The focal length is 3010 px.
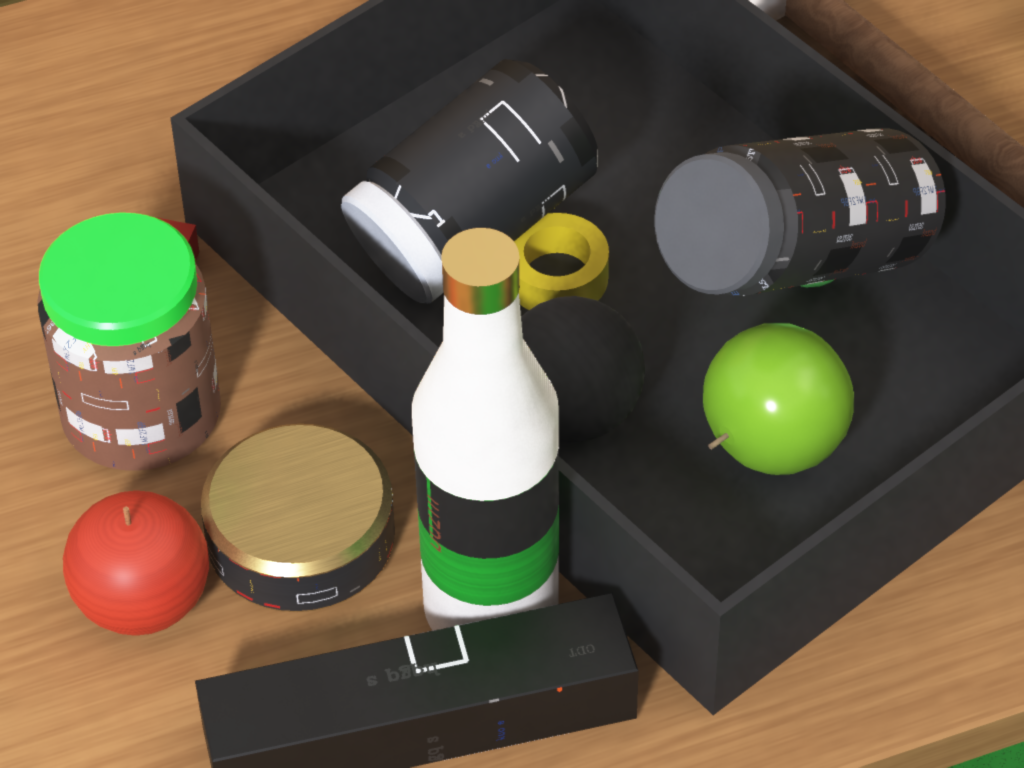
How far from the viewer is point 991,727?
4.268 feet

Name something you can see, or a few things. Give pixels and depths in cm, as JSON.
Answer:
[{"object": "bottle", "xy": [485, 447], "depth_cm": 120.8}]

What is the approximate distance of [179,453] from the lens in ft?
4.527

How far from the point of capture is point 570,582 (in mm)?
1344

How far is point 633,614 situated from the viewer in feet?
4.293

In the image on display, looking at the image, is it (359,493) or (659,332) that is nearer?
(359,493)

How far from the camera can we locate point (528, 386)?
120.4 cm

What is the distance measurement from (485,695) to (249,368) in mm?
242

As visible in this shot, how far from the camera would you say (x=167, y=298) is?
1.315 m

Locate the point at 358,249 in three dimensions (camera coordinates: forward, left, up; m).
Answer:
(1.467, 0.075, 0.066)

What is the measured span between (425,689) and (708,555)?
0.159 meters

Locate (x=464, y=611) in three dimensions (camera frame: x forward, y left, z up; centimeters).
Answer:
(129.5, 2.0, -9.8)

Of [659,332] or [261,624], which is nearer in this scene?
[261,624]

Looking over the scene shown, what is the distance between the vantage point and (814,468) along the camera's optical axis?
1379 mm

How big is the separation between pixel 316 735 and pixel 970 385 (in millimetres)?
366

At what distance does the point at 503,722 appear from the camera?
127.4 cm

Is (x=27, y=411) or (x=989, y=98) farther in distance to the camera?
(x=989, y=98)

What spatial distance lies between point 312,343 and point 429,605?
17.5 centimetres
